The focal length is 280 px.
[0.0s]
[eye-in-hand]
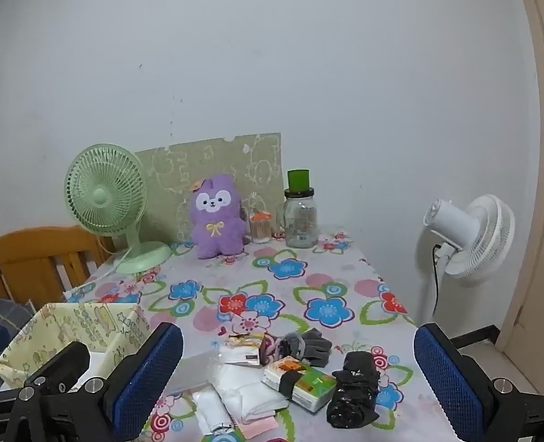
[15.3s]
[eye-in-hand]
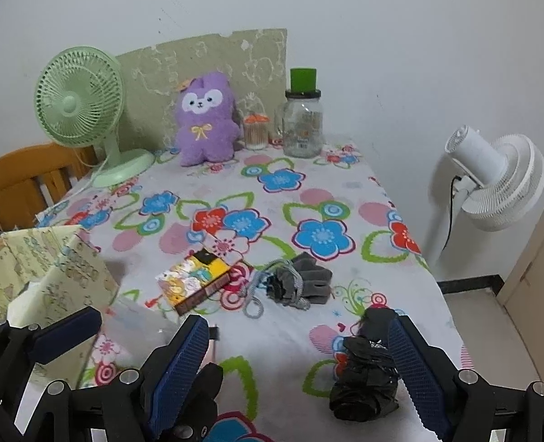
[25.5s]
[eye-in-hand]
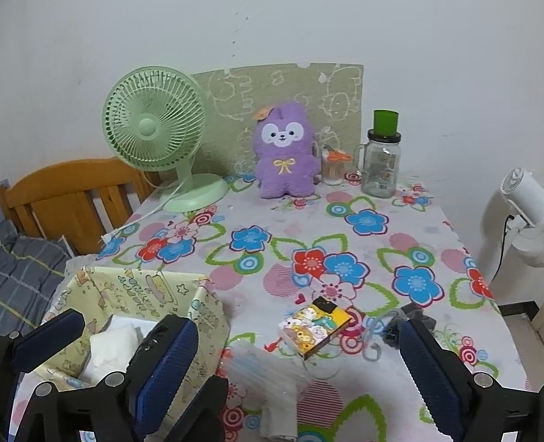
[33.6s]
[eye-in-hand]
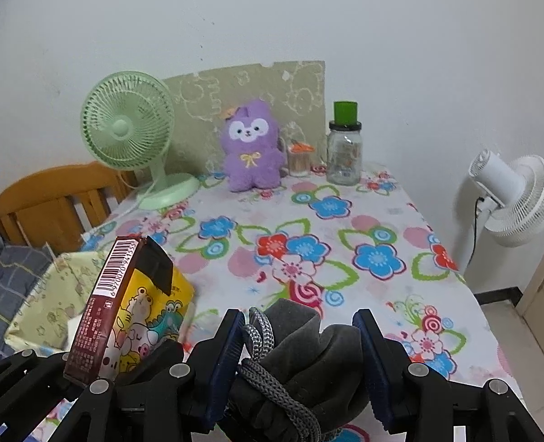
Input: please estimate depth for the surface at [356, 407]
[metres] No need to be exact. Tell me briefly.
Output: Somewhere near 0.08 meters.
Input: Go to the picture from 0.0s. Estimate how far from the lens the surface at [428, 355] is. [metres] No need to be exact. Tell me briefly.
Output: Depth: 0.08 meters.
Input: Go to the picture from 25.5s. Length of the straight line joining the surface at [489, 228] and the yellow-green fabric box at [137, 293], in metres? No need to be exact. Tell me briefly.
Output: The distance is about 0.99 meters.
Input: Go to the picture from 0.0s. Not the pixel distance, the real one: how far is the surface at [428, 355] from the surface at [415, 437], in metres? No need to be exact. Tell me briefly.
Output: The distance is about 0.21 meters.
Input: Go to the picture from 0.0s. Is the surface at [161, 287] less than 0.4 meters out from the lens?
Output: nope
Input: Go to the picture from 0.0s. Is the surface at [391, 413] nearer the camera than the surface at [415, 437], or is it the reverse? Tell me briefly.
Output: The surface at [415, 437], I think.
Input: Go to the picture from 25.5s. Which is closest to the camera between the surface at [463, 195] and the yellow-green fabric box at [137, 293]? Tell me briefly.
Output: Going with the yellow-green fabric box at [137, 293].
